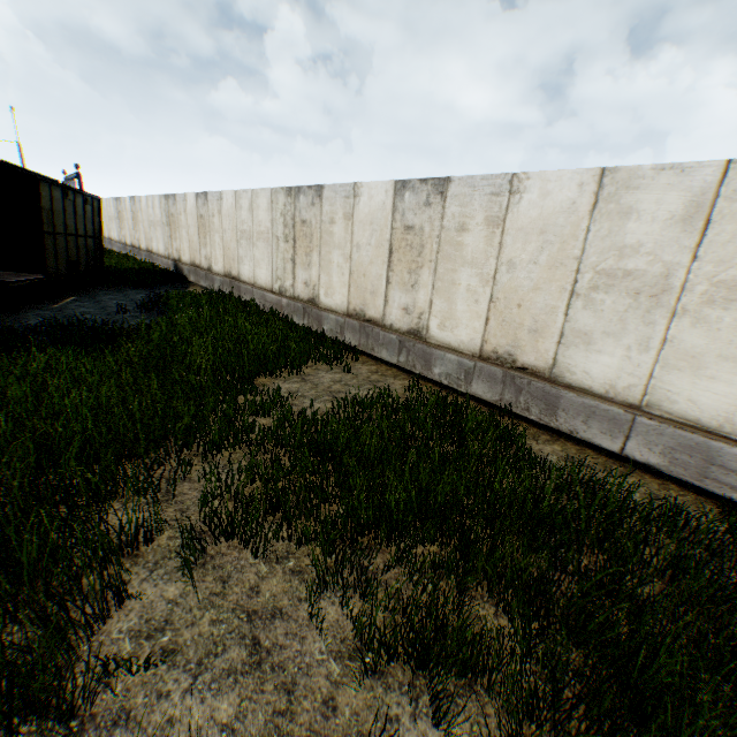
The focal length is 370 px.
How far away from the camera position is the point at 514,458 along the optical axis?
183 inches

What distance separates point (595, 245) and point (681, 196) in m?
0.95

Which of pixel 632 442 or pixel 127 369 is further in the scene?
pixel 127 369

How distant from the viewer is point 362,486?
3752mm

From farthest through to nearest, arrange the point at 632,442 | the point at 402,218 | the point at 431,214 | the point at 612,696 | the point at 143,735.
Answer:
the point at 402,218 > the point at 431,214 > the point at 632,442 > the point at 612,696 > the point at 143,735

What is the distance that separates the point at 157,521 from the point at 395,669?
236cm

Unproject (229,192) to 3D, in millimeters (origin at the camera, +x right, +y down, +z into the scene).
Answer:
(-4692, -5938, 12461)

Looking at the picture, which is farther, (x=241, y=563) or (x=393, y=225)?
(x=393, y=225)

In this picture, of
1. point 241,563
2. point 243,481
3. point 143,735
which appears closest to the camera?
point 143,735

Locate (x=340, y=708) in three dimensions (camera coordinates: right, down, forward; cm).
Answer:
(-17, 209, 226)

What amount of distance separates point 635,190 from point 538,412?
3236 mm

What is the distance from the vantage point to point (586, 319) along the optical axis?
16.9 ft

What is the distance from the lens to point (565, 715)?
2166 mm

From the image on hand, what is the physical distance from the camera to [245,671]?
241 centimetres

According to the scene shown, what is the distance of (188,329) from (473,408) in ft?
20.5

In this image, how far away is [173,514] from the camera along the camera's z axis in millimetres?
3648

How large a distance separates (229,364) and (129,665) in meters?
5.06

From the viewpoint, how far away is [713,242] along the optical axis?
410cm

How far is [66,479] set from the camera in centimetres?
359

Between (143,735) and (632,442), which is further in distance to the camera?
(632,442)

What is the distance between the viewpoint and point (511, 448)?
489 cm

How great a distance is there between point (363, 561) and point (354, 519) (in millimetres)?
417

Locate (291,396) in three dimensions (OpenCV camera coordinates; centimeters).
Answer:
(-129, 47, 620)
